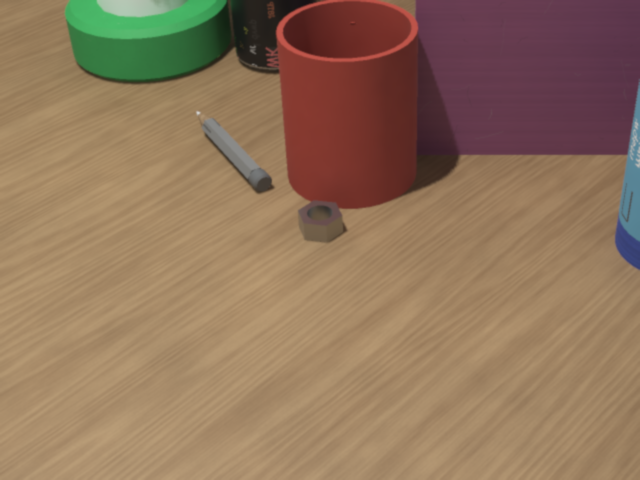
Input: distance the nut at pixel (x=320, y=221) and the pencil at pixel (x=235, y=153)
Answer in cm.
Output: 7.8 cm.
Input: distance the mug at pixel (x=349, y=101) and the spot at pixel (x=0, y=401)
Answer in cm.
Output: 20.2 cm.
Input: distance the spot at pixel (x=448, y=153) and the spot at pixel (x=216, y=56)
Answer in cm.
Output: 17.6 cm.
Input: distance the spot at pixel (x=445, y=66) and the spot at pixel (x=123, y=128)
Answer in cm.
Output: 19.0 cm.
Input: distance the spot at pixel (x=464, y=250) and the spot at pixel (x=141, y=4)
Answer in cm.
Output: 26.4 cm.
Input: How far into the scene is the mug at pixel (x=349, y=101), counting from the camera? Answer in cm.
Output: 47.6 cm.
